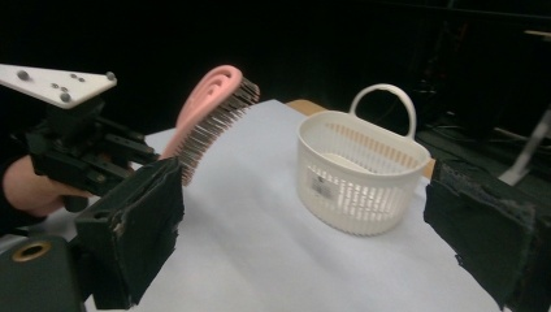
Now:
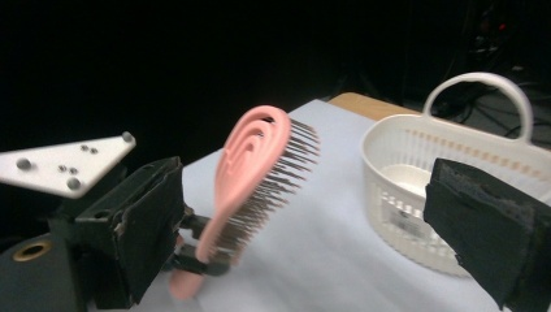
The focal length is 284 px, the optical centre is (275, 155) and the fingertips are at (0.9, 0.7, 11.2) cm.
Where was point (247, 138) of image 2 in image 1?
[211, 86]
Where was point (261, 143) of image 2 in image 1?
[219, 89]
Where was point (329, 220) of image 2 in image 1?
[267, 190]
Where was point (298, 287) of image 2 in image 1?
[232, 234]
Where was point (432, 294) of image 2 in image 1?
[334, 245]
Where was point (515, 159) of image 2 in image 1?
[405, 152]
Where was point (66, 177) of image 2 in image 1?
[59, 92]
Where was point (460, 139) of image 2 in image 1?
[372, 135]
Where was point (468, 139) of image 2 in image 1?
[377, 135]
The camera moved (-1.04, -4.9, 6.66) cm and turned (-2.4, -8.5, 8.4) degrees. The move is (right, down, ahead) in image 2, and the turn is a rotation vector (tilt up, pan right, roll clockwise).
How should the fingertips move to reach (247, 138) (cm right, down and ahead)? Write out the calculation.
Same point in image 1: (211, 86)
Lens distortion: small
Without the rotation = (211, 86) rotated by (2.4, 8.5, -8.4) degrees = (244, 82)
Shift in y = 82 - 138 = -56 px
Pixels from centre = 82 - 155 = -73 px
Depth = (focal length × move down - pixels from centre × move ahead) / shift = (284 × (-4.9) - (-73) × 6.66) / (-56) = (-1391.6 - (-486.18)) / (-56) = -905.42 / (-56) = 16.2 cm
Right of the camera = (x - centre x) × depth / focal length = (247 - 275) × 16.2 / 284 = -1.6 cm
Down from the camera = (y - centre y) × depth / focal length = (138 - 155) × 16.2 / 284 = -1.0 cm
Offset = (right, down, depth) - fingertips = (-1.6, -1.0, 16.2) - (0.9, 0.7, 11.2) = (-2.5, -1.7, 5.0) cm
Between the fingers? no
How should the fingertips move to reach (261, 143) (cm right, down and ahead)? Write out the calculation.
Same point in image 1: (219, 89)
Lens distortion: small
Without the rotation = (219, 89) rotated by (2.4, 8.5, -8.4) degrees = (252, 84)
Shift in y = 84 - 143 = -59 px
Pixels from centre = 84 - 155 = -71 px
Depth = (focal length × move down - pixels from centre × move ahead) / shift = (284 × (-4.9) - (-71) × 6.66) / (-59) = (-1391.6 - (-472.86)) / (-59) = -918.74 / (-59) = 15.6 cm
Right of the camera = (x - centre x) × depth / focal length = (261 - 275) × 15.6 / 284 = -0.8 cm
Down from the camera = (y - centre y) × depth / focal length = (143 - 155) × 15.6 / 284 = -0.7 cm
Offset = (right, down, depth) - fingertips = (-0.8, -0.7, 15.6) - (0.9, 0.7, 11.2) = (-1.7, -1.4, 4.4) cm
Between the fingers? no
